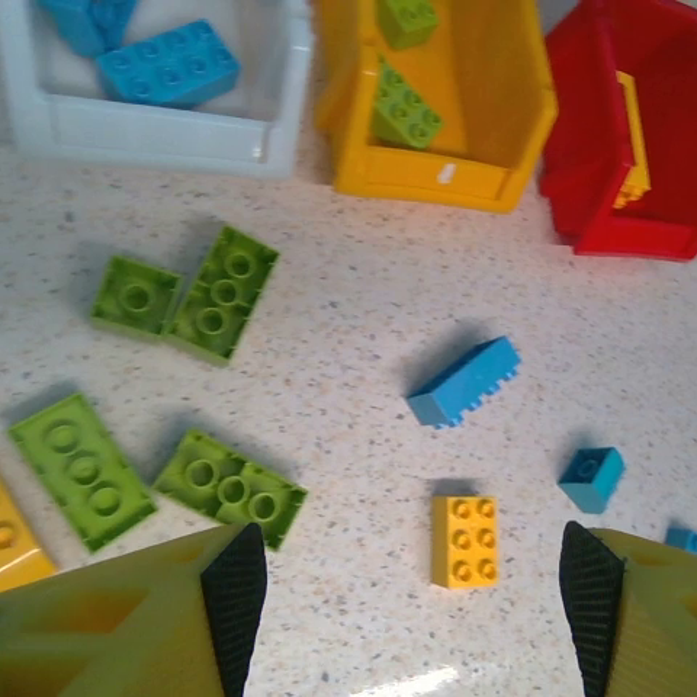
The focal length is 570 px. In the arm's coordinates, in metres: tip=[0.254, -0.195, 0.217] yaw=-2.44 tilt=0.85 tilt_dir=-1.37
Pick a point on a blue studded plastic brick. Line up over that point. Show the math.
Blue studded plastic brick: at (182, 68)
Going straight down, the gripper lands at: (214, 513)
Error right in the picture ≈ -0.037 m
Error up in the picture ≈ 0.218 m
Picture right, in the arm's axes = (cos(yaw), sin(yaw)) = (cos(-2.44), sin(-2.44)) = (-0.764, -0.645)
Picture up, in the arm's axes = (-sin(yaw), cos(yaw)) = (0.645, -0.764)
Move = error right × picture right + error up × picture up = -0.037 × (-0.764, -0.645) + 0.218 × (0.645, -0.764) = (0.169, -0.143) m
Goal = tip + move = (0.254, -0.195) + (0.169, -0.143) = (0.423, -0.338) m
Length of the move = √(0.169² + (-0.143)²) = 0.221 m
Already lined up (within 0.02 m)? 0.221 ≥ 0.02, so no
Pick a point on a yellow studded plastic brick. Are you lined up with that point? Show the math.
Yellow studded plastic brick: at (466, 555)
Going straight down, the gripper lands at: (214, 513)
Error right in the picture ≈ 0.133 m
Error up in the picture ≈ -0.022 m
Picture right, in the arm's axes = (cos(yaw), sin(yaw)) = (cos(-2.44), sin(-2.44)) = (-0.764, -0.645)
Picture up, in the arm's axes = (-sin(yaw), cos(yaw)) = (0.645, -0.764)
Move = error right × picture right + error up × picture up = 0.133 × (-0.764, -0.645) + (-0.022) × (0.645, -0.764) = (-0.116, -0.069) m
Goal = tip + move = (0.254, -0.195) + (-0.116, -0.069) = (0.138, -0.264) m
Length of the move = √((-0.116)² + (-0.069)²) = 0.135 m
Lined up (within 0.02 m)? 0.135 ≥ 0.02, so no
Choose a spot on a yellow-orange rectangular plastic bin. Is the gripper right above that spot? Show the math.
Yellow-orange rectangular plastic bin: at (479, 73)
Going straight down, the gripper lands at: (214, 513)
Error right in the picture ≈ 0.139 m
Error up in the picture ≈ 0.277 m
Picture right, in the arm's axes = (cos(yaw), sin(yaw)) = (cos(-2.44), sin(-2.44)) = (-0.764, -0.645)
Picture up, in the arm's axes = (-sin(yaw), cos(yaw)) = (0.645, -0.764)
Move = error right × picture right + error up × picture up = 0.139 × (-0.764, -0.645) + 0.277 × (0.645, -0.764) = (0.072, -0.301) m
Goal = tip + move = (0.254, -0.195) + (0.072, -0.301) = (0.326, -0.496) m
Length of the move = √(0.072² + (-0.301)²) = 0.309 m
Lined up (within 0.02 m)? 0.309 ≥ 0.02, so no
